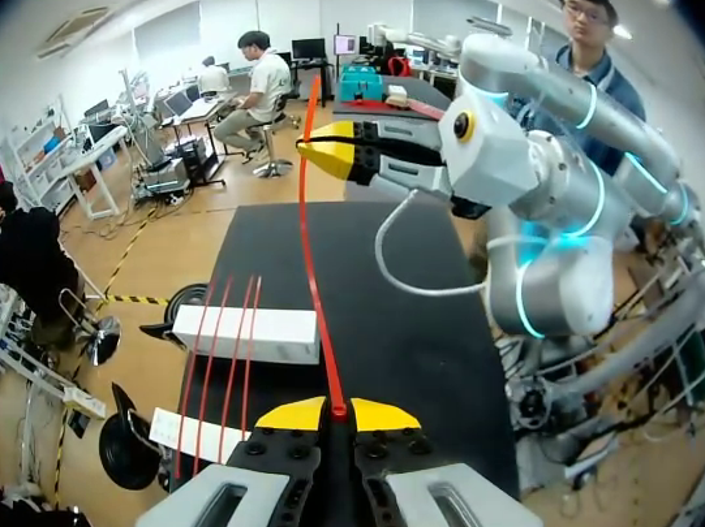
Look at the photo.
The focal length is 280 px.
For the log: distance between the surface at (468, 383) and the surface at (300, 243)? In feet, please. Just the number.
2

Say the depth of the surface at (159, 189). In feet, please. Just the number.
7

I'm trying to figure out how much farther back the surface at (377, 65) is than the surface at (468, 383). Any idea? In feet, please. Just the number.
9

What's the z-distance of the surface at (266, 210) from the camera? In feet, please. Just the number.
3

Which is further off, the surface at (241, 112) or the surface at (300, 243)?
surface at (241, 112)

please estimate depth for the surface at (340, 82)
In feet, please. Just the number.
5

Measure the surface at (159, 189) to the surface at (266, 210), straight line. In feet, please. Just the number.
7

Judging from the image, how far is the surface at (377, 65) from the surface at (241, 112)? In feet, please. Just the number.
8

